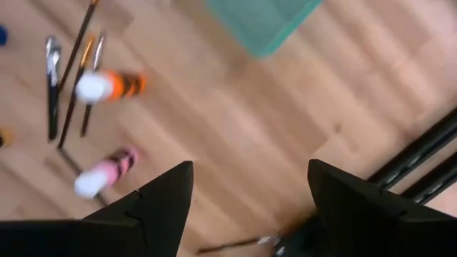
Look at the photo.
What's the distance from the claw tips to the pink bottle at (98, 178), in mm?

220

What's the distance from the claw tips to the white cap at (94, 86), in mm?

198

